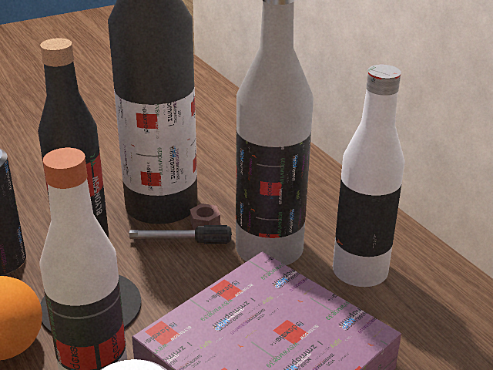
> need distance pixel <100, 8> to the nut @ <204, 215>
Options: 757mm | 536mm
757mm
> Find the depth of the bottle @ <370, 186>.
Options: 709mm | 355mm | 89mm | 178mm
709mm
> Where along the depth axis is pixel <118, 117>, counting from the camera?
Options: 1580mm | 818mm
818mm
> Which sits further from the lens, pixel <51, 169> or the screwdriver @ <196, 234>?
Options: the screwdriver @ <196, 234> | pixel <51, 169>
the screwdriver @ <196, 234>
